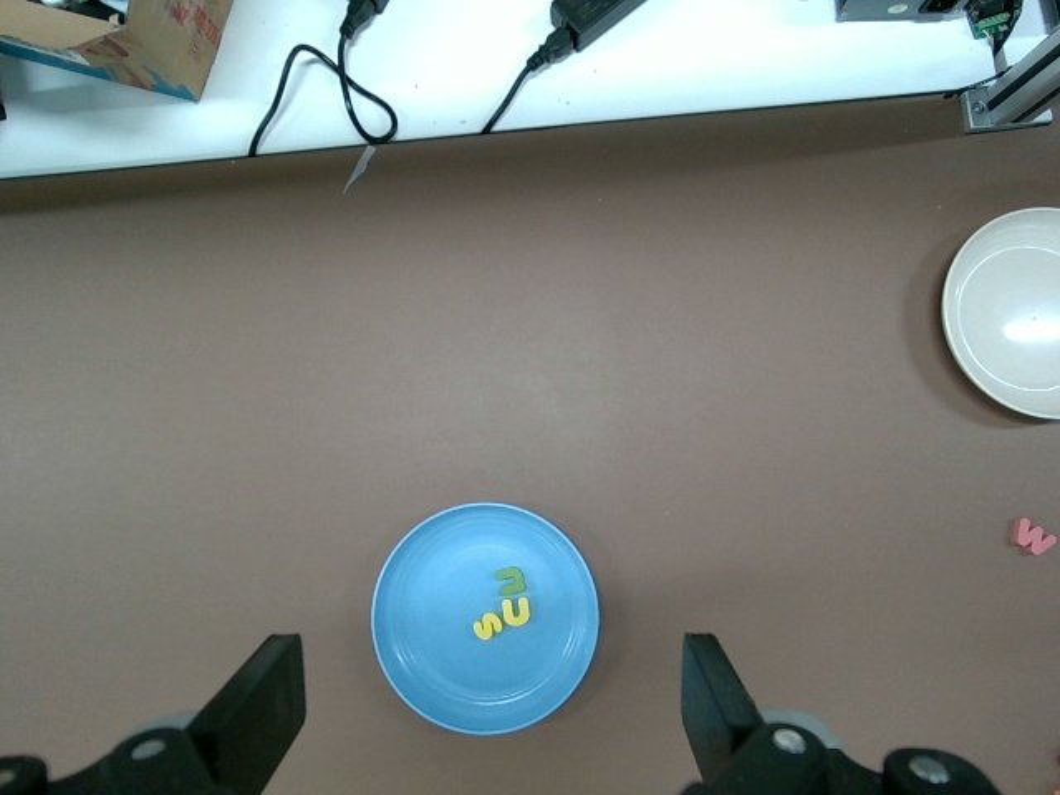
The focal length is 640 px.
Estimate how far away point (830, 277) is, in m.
0.62
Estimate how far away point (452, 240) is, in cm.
62.5
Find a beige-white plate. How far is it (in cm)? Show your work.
Pixel: (1002, 282)
Endpoints: (1001, 217), (1001, 403)
Size in pixels = 403 - 217 = 186 px
Actual size ~ 17.8 cm
Depth = focal length * actual size / size in pixels = 640 * 17.8 / 186 = 61.2 cm
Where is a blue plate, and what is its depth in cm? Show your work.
Pixel: (484, 605)
Endpoints: (404, 539), (565, 699)
Size in pixels = sqrt((565 - 404)**2 + (699 - 539)**2) = 227 px
Actual size ~ 19.8 cm
Depth = focal length * actual size / size in pixels = 640 * 19.8 / 227 = 55.8 cm
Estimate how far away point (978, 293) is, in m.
0.60
